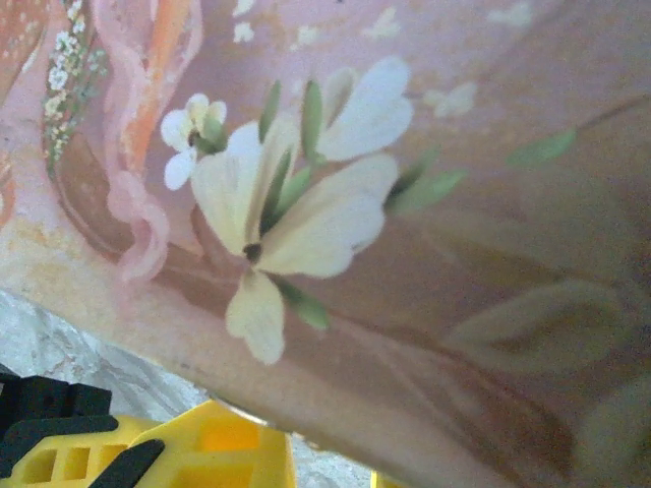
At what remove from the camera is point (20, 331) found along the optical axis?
0.42 m

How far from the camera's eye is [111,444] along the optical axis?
0.14 metres

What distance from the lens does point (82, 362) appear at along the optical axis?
35.6 cm

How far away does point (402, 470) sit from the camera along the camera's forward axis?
0.191 feet

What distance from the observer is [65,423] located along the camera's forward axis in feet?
0.47

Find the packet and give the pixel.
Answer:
(407, 203)

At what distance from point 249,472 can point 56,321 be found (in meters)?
0.40

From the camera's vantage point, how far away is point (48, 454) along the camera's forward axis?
0.14 meters

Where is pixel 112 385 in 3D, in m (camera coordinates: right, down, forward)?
(-0.183, 0.121, 0.335)

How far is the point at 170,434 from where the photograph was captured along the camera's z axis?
65mm

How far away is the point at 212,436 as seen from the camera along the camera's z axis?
0.07 m

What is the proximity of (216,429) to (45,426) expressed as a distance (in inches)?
4.71

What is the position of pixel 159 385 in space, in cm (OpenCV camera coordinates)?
(-12.7, 10.8, 29.8)
